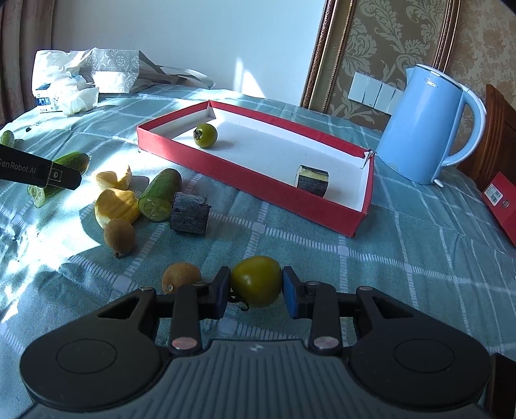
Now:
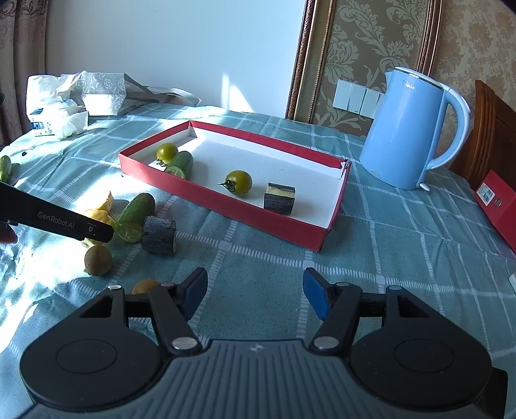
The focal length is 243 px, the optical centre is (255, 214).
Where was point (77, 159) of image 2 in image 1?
[87, 135]
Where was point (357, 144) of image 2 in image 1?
[373, 137]
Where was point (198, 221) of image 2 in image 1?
[228, 201]
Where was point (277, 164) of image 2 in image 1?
[301, 149]
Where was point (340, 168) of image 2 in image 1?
[363, 157]
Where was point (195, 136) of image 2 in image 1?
[214, 117]
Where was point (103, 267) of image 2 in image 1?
[126, 247]
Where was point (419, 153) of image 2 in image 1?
[436, 149]
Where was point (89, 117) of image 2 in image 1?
[99, 94]
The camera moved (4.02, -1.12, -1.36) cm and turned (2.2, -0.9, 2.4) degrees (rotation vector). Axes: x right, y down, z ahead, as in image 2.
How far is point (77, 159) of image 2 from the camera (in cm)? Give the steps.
In image 1: (87, 135)
Lens distortion: too large to triangulate
Depth: about 35.2 cm
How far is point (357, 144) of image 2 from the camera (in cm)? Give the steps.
In image 1: (373, 137)
Lens distortion: too large to triangulate
Depth: about 56.2 cm
